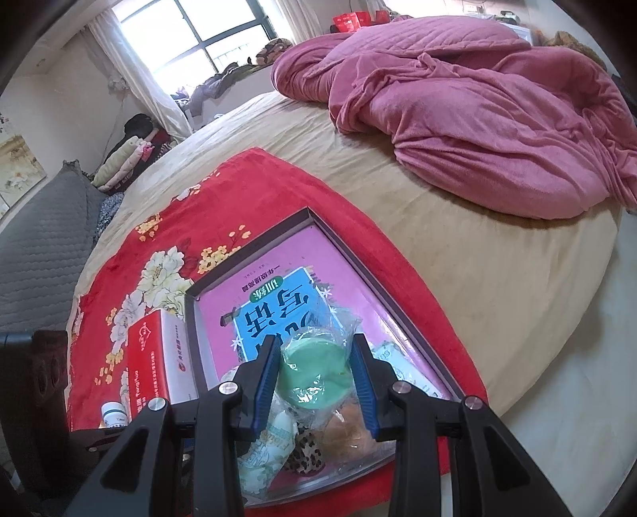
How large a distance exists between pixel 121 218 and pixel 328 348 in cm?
127.6

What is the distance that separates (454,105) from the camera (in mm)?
226

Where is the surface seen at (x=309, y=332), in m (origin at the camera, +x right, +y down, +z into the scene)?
(-0.004, 0.028, 0.124)

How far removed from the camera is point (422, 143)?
0.28 metres

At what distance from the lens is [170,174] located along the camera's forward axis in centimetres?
92.0

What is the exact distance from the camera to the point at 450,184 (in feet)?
0.91

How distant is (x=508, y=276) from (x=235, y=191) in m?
0.53

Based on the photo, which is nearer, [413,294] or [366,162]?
[413,294]

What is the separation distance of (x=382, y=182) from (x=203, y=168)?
666 millimetres

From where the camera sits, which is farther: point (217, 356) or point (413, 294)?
point (217, 356)

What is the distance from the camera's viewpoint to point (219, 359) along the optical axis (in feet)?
0.91

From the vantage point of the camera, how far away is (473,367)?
178 millimetres

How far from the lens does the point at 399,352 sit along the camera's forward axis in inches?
7.45

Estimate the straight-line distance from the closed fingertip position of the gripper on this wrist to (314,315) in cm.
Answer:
13.4

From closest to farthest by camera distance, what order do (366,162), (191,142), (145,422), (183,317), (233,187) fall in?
(145,422) < (183,317) < (366,162) < (233,187) < (191,142)

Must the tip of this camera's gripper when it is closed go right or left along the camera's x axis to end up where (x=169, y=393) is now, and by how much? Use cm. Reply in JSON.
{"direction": "left", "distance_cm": 14.4}

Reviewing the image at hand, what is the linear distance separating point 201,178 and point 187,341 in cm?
60.4

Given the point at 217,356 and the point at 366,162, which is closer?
the point at 217,356

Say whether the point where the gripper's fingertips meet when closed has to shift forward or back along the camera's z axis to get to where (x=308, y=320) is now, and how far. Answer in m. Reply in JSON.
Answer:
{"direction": "forward", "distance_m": 0.133}

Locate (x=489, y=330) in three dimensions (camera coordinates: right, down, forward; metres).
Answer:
(0.171, 0.052, 0.194)

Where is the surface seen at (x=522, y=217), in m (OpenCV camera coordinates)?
(0.281, -0.083, 0.236)

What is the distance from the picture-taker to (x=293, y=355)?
0.11m

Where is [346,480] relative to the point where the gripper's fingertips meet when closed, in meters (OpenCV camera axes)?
(0.022, 0.122, 0.012)

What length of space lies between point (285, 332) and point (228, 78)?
9.539ft

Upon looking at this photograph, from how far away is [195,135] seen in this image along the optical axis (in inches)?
49.74

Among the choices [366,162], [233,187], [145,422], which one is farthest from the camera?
[233,187]

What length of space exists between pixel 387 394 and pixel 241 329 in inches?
9.56
